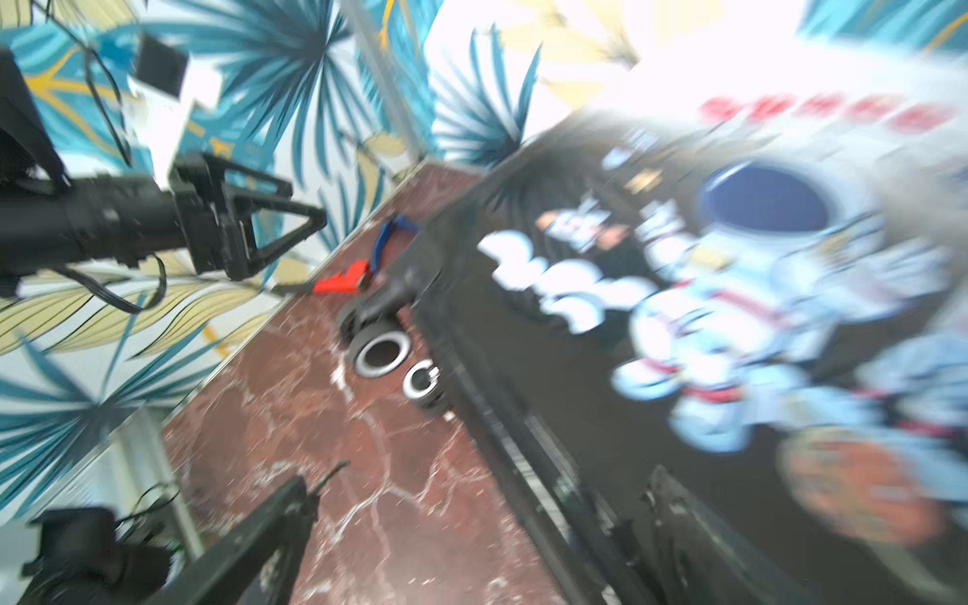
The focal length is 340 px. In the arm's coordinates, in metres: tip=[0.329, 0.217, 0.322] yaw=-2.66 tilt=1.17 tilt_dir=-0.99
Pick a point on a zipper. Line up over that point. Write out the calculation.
Zipper: at (538, 485)
Spot straight below the gripper: (518, 535)
Offset right in the picture ≈ 0.011 m
Offset up in the picture ≈ 0.019 m
Picture right, in the arm's axes = (cos(yaw), sin(yaw)) = (cos(-2.66), sin(-2.66)) = (-0.886, -0.463)
Picture up, in the arm's axes = (-sin(yaw), cos(yaw)) = (0.463, -0.886)
Move = offset right * picture right + offset up * picture up = 0.011 * (-0.886, -0.463) + 0.019 * (0.463, -0.886) = (-0.001, -0.022) m
Target = tip + move = (0.329, 0.217) + (-0.001, -0.022) = (0.328, 0.195) m
Distance to move = sqrt((-0.001)^2 + (-0.022)^2) = 0.022 m
Lined up to begin with (within 0.02 m)? 0.022 >= 0.02, so no
